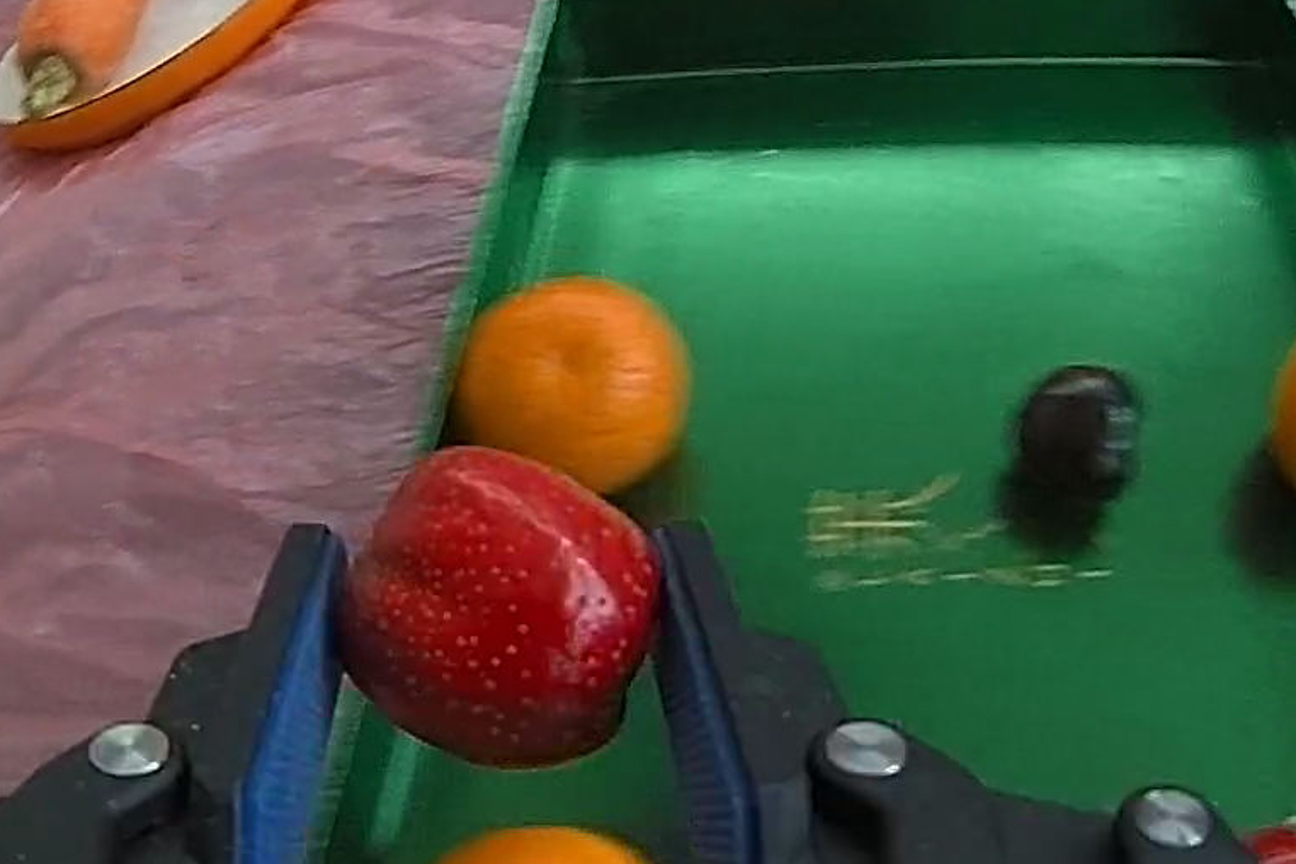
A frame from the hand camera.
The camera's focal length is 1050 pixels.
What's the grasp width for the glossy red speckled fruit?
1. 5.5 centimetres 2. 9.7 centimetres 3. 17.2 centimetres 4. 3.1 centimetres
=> 4. 3.1 centimetres
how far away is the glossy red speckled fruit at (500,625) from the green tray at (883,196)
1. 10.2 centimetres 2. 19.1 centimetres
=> 2. 19.1 centimetres
